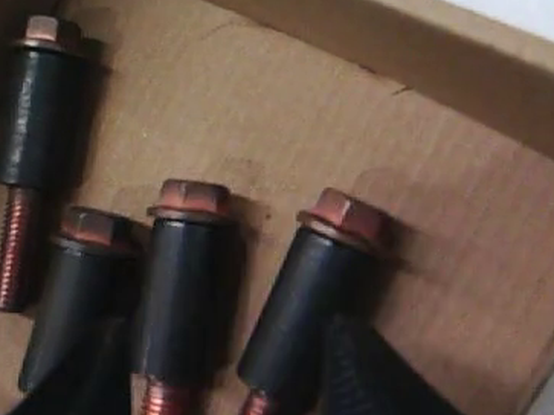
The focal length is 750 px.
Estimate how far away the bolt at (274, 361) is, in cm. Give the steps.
True size: about 1.5 cm
Endpoints: (246, 349), (314, 378)
Size in the image = sqrt((314 - 246)^2 + (378 - 349)^2) = 74 px
Distance from the camera = focal length * true size / size in the image = 750 * 1.5 / 74 = 15.2 cm
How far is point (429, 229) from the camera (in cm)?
16.2
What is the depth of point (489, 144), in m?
0.162
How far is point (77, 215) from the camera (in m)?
0.176
